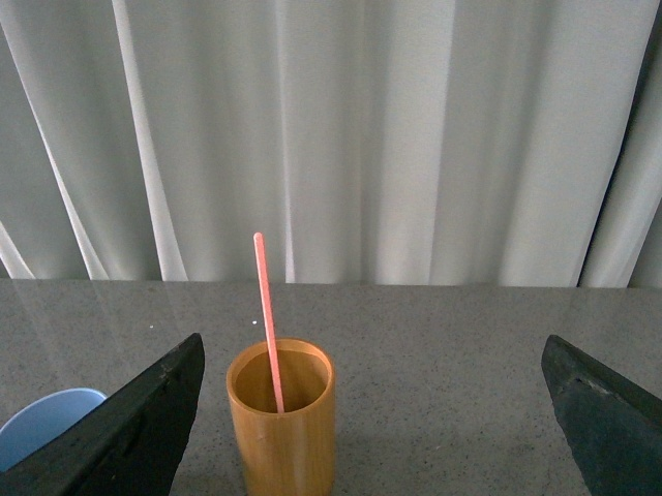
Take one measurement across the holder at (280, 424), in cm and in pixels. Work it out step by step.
Real span ≈ 7.4 cm
Edge pixels: (232, 416), (333, 416)
Apparent span = 333 - 232 = 101 px
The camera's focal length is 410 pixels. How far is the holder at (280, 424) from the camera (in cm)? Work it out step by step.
Distance from the camera = focal length * real span / apparent span = 410 * 7.4 / 101 = 30.0 cm
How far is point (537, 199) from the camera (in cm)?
56.8
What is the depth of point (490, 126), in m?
0.53
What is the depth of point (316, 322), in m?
0.56
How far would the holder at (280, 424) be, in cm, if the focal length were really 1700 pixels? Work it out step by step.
Distance from the camera = focal length * real span / apparent span = 1700 * 7.4 / 101 = 124.6 cm
